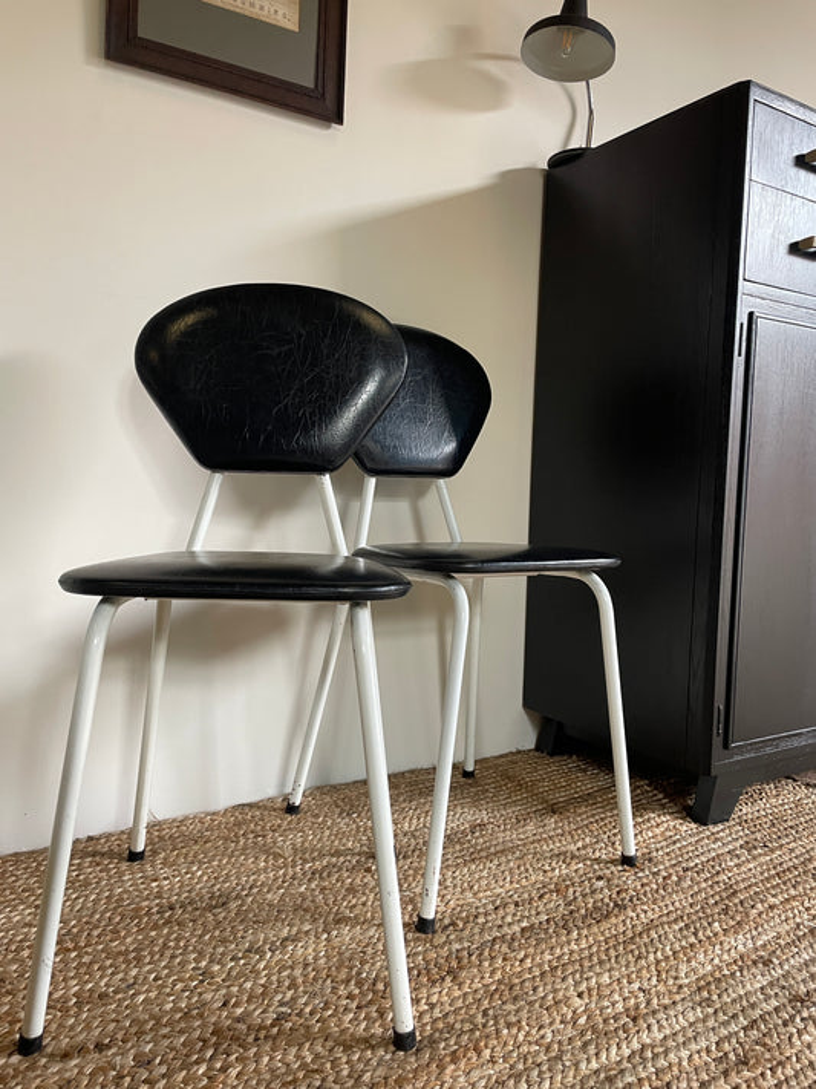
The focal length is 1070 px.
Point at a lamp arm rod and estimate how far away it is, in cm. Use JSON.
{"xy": [590, 115], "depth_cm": 185.7}
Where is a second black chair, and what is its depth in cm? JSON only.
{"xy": [438, 455], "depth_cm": 163.2}
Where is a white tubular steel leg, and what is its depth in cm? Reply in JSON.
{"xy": [66, 824], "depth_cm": 102.2}
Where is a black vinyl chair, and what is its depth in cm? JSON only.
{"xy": [245, 425], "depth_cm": 135.1}
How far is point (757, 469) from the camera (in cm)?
153.2
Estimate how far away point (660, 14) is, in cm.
195.9
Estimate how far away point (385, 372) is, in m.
1.357
